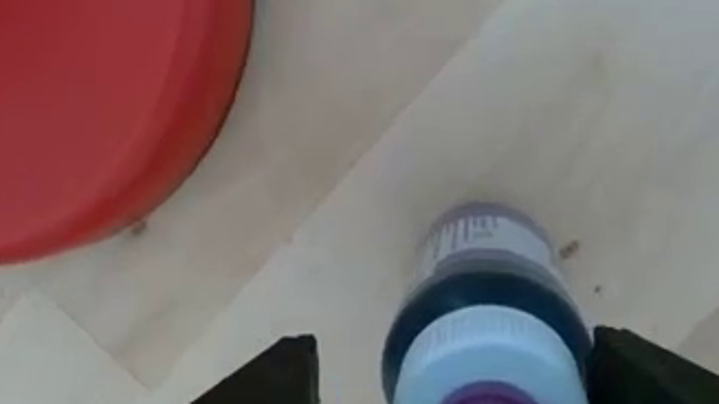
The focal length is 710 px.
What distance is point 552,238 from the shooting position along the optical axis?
181 mm

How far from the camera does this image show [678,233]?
17.6 cm

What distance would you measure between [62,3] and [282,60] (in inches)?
2.10

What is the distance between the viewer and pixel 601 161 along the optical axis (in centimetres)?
17.7

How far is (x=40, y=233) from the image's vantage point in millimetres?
177

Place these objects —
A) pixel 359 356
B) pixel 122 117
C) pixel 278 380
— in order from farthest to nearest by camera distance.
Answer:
pixel 359 356
pixel 122 117
pixel 278 380

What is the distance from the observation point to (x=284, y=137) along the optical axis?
0.624 ft

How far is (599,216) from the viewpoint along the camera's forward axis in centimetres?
17.9

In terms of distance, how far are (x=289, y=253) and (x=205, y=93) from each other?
0.160 feet

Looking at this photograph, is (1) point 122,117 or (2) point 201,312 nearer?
(1) point 122,117

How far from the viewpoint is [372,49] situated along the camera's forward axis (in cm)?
18.3

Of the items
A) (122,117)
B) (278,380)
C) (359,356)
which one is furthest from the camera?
(359,356)

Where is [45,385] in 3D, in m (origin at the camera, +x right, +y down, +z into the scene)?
(-0.095, 0.055, 0.215)

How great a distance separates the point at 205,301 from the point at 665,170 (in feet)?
0.418

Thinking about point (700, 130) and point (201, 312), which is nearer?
point (700, 130)

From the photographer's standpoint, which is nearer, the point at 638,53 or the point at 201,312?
the point at 638,53

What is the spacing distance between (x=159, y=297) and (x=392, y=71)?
9.2 cm

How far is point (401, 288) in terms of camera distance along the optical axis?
191mm

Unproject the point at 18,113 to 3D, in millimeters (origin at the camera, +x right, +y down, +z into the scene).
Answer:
(-81, -21, 173)

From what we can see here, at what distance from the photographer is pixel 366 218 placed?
19.0 centimetres

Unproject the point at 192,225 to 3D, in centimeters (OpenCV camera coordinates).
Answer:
(-4.6, 0.6, 19.9)

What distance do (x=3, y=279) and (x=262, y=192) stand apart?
0.277 feet
